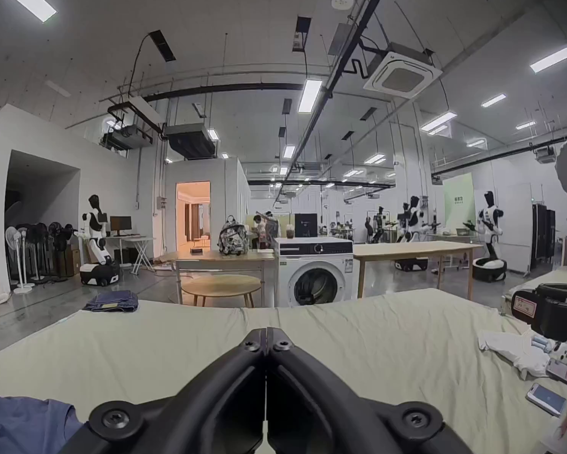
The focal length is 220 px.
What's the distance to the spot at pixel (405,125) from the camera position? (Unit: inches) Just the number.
241.4
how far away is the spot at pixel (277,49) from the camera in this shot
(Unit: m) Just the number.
4.121
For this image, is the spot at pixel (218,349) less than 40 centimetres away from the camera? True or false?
False.
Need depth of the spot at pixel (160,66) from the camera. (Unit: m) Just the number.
4.048
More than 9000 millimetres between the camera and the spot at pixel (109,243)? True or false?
False.
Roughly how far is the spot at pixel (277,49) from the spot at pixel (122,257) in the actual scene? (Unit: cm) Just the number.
634.0
